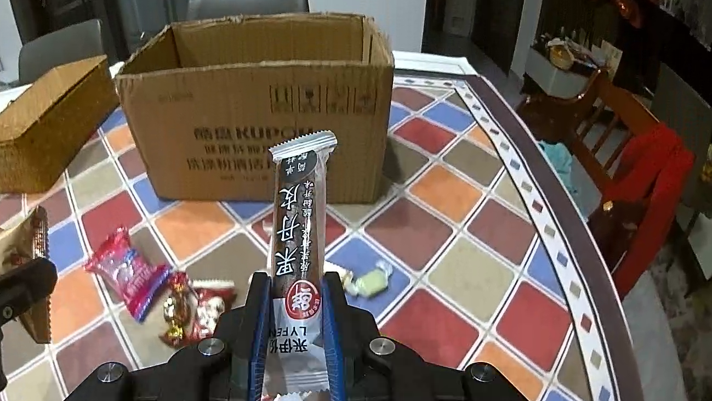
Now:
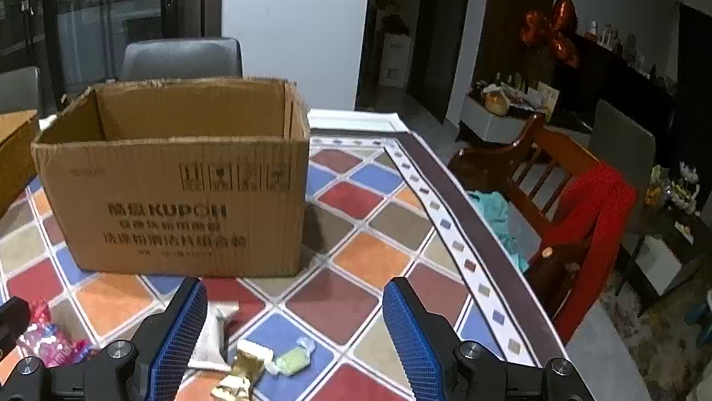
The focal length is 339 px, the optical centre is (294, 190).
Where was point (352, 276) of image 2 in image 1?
[427, 206]
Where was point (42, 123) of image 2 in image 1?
[111, 69]
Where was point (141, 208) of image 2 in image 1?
[227, 131]
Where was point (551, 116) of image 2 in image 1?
[614, 76]
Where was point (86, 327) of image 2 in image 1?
[165, 252]
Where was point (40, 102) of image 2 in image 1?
[104, 52]
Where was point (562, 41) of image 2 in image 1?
[625, 1]
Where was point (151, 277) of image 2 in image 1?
[232, 203]
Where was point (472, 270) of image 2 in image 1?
[539, 210]
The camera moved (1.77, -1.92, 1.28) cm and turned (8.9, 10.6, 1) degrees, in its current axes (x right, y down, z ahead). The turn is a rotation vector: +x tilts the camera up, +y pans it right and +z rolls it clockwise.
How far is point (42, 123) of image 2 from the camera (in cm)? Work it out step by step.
Match in image 1: (111, 69)
Lens distortion: too large to triangulate
Estimated depth ~ 62.0 cm
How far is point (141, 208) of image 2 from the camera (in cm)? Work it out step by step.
Match in image 1: (227, 131)
Lens distortion: too large to triangulate
Estimated depth ~ 25.6 cm
